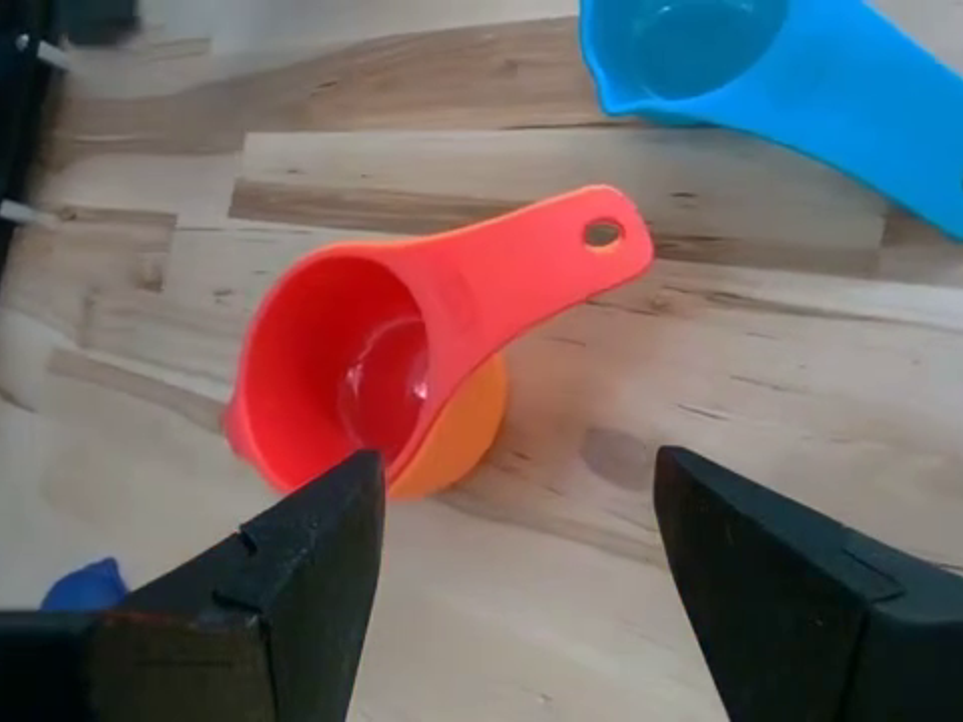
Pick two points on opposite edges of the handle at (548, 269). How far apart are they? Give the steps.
Real span ≈ 6.5 cm
Edge pixels: (424, 314), (648, 233)
Apparent span = sqrt((648 - 424)^2 + (314 - 233)^2) = 238 px
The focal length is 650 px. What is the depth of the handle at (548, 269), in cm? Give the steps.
Distance = focal length * real span / apparent span = 650 * 6.5 / 238 = 17.8 cm
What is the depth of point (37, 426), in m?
0.39
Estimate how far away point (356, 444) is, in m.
0.24
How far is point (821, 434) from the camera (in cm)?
18.0
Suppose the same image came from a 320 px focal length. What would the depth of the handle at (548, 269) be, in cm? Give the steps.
Distance = focal length * real span / apparent span = 320 * 6.5 / 238 = 8.7 cm
